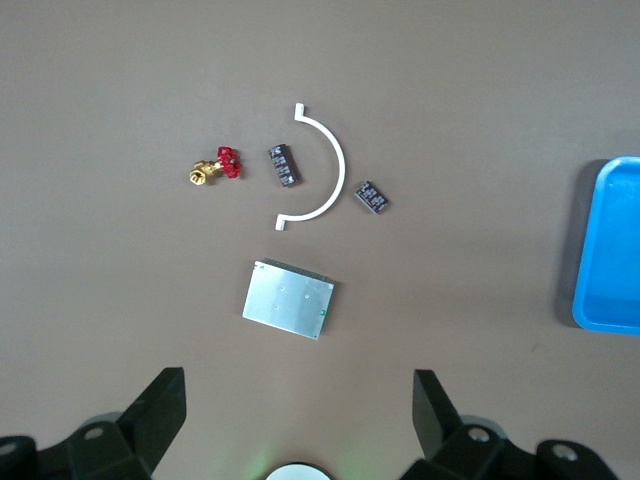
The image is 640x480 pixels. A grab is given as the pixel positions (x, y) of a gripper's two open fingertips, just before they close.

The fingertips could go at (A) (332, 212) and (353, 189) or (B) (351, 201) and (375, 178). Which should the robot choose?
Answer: B

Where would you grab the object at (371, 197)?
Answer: [[360, 208], [382, 185]]

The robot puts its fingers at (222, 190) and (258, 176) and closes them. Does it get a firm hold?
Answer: No

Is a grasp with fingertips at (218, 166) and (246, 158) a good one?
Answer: Yes

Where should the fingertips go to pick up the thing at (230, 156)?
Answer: [[220, 137], [245, 187]]

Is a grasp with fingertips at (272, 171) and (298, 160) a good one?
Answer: Yes

